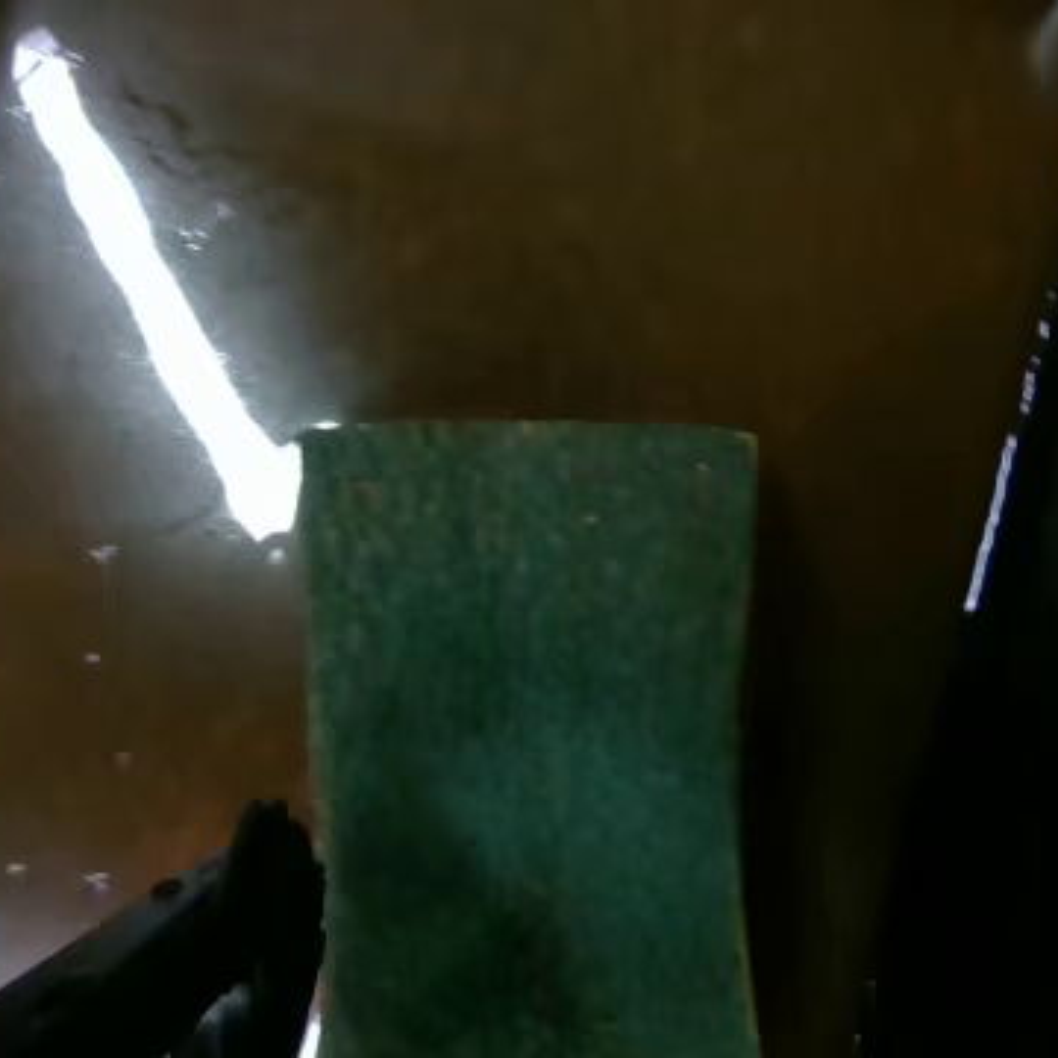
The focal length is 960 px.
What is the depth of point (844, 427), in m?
0.141
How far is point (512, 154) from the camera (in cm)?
13.8
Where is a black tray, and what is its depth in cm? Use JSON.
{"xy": [609, 236], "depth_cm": 13.9}
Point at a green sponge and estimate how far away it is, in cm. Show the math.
Pixel: (533, 739)
Edge pixels: (311, 740), (737, 738)
Size in the image = √((737 − 311)² + (740 − 738)²) = 426 px
Actual size ≈ 4.9 cm
Distance from the camera = focal length × actual size / size in the image = 960 × 4.9 / 426 = 11.0 cm
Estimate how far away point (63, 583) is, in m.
0.132
